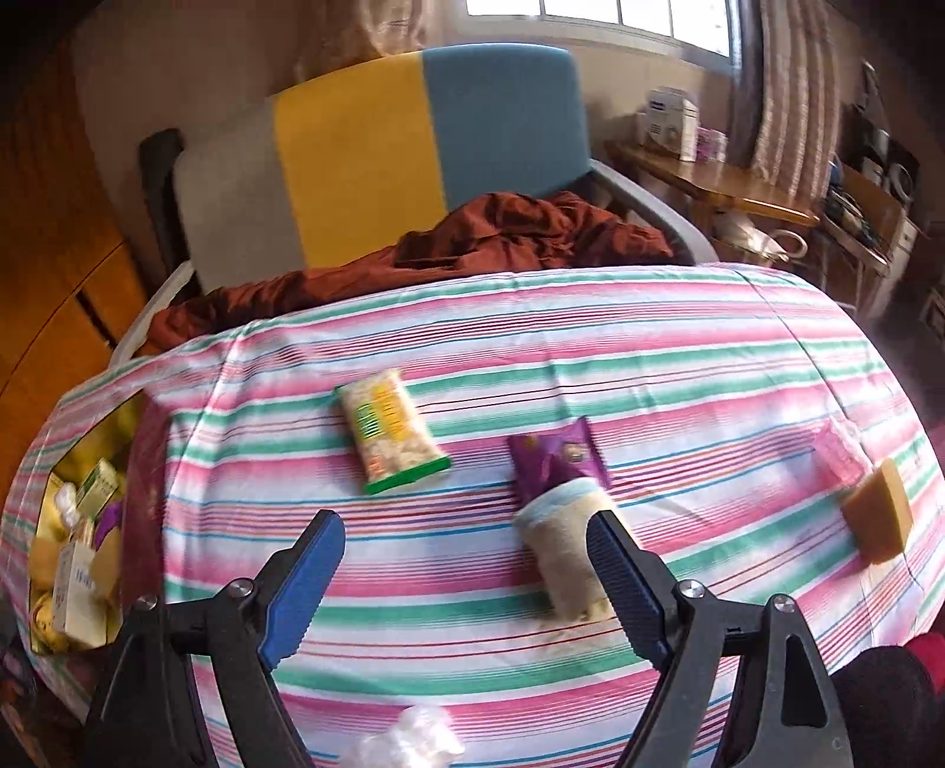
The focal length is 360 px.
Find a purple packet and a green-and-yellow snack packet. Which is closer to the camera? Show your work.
Purple packet: at (556, 461), depth ≈ 21.4 cm
Green-and-yellow snack packet: at (393, 438), depth ≈ 25.0 cm
Compare the depths: 21.4 < 25.0
Answer: purple packet
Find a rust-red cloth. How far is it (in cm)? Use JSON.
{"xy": [502, 237], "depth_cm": 51.3}
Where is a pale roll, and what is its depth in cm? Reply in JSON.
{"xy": [561, 556], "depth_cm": 17.1}
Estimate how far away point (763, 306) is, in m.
0.332
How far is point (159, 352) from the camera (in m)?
0.452
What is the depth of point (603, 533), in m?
0.102
